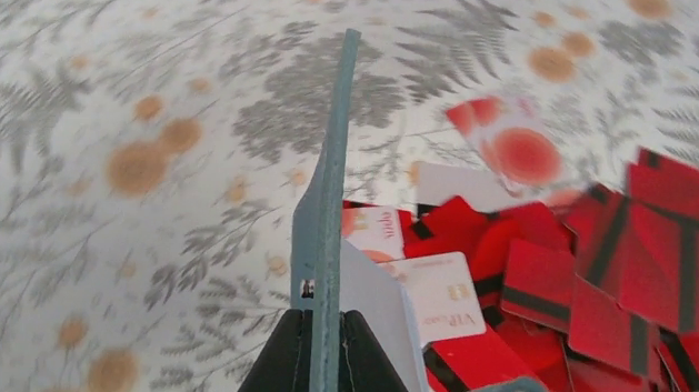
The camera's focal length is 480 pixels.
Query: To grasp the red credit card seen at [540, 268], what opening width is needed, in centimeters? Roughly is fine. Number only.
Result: 4
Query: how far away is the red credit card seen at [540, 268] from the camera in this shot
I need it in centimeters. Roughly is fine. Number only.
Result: 32
